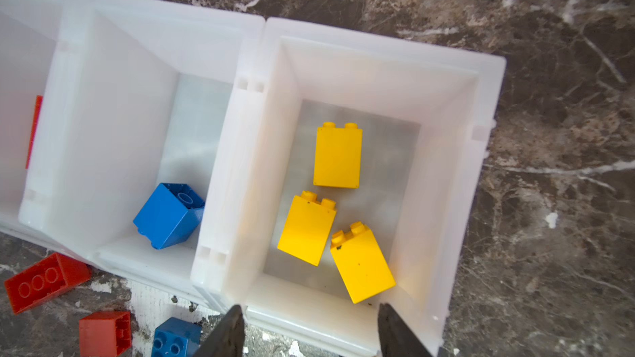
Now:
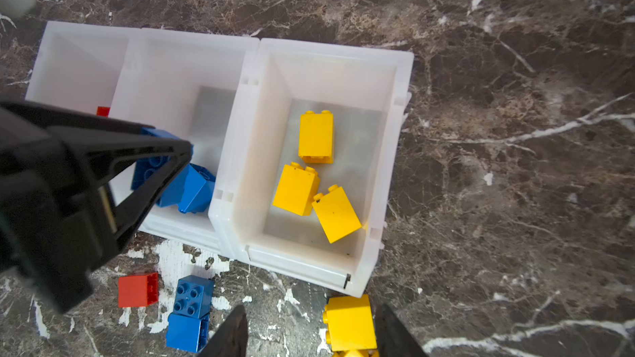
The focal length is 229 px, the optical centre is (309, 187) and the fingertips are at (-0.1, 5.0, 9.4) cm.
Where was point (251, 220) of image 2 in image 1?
[249, 266]
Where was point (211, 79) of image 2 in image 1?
[194, 67]
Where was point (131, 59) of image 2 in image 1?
[70, 38]
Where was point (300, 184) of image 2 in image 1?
[315, 224]
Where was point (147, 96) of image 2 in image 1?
[97, 94]
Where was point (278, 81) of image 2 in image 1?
[287, 79]
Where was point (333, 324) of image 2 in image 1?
out of view
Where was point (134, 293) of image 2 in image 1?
[101, 340]
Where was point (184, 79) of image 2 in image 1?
[154, 68]
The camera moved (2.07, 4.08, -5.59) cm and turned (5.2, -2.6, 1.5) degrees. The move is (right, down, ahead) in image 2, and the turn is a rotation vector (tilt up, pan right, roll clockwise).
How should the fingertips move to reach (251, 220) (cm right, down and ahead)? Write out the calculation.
In image 1: (249, 266)
Lens distortion: small
With the camera's turn undone = (249, 266) rotated by (-5.2, 2.6, -1.5) degrees = (260, 291)
Parallax in y = 291 - 220 = 71 px
Pixels from centre = 291 - 187 = 104 px
Depth = (focal length * move down - pixels from centre * move ahead) / parallax = (229 * 4.08 - 104 * (-5.59)) / 71 = (934.32 - (-581.36)) / 71 = 1515.68 / 71 = 21.3 cm
Right of the camera: about -5.5 cm
Down from the camera: about 2.8 cm
Offset = (right, down, depth) - fingertips = (-5.5, 2.8, 21.3) - (-0.1, 5.0, 9.4) = (-5.4, -2.2, 11.9) cm
Between the fingers? no
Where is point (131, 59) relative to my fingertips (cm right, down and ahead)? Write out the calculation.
In image 1: (70, 38)
Lens distortion: small
With the camera's turn undone = (70, 38) rotated by (-5.2, 2.6, -1.5) degrees = (98, 77)
Parallax in x = 98 - 131 = -33 px
Pixels from centre = 98 - 309 = -211 px
Depth = (focal length * move right - pixels from centre * move ahead) / parallax = (229 * 2.07 - (-211) * (-5.59)) / (-33) = (474.03 - 1179.49) / (-33) = -705.46 / (-33) = 21.4 cm
Right of the camera: about -16.7 cm
Down from the camera: about -11.3 cm
Offset = (right, down, depth) - fingertips = (-16.7, -11.3, 21.4) - (-0.1, 5.0, 9.4) = (-16.6, -16.3, 12.0) cm
Between the fingers? no
